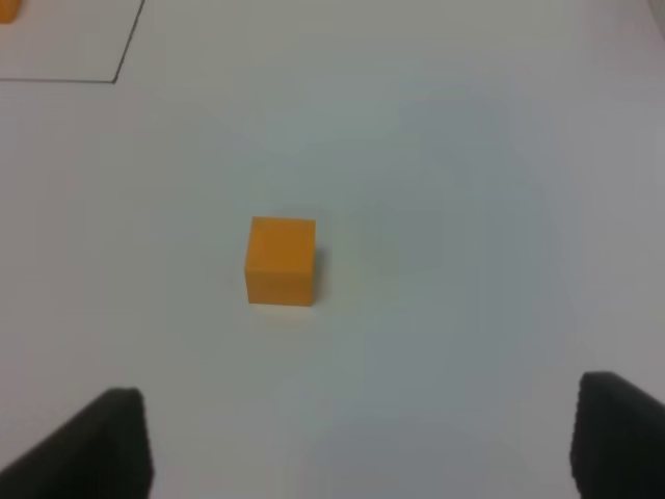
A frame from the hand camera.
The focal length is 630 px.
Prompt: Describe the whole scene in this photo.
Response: An orange block sits near the middle of a plain, pale grey surface. Dark, blurry shapes show at the two bottom corners, and part of another orange object is just visible at the top left. Thin dark lines mark the surface near that corner.

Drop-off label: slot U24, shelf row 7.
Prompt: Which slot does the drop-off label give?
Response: The label gives slot U24.

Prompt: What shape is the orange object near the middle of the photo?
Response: It is shaped like a cube.

Prompt: Are the camera and the surface at (60, 417) more than 71 centimetres apart? Answer in JSON.
Response: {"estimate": false}

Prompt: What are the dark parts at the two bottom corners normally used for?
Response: They look like gripper fingers, which are normally used for grasping and holding things.

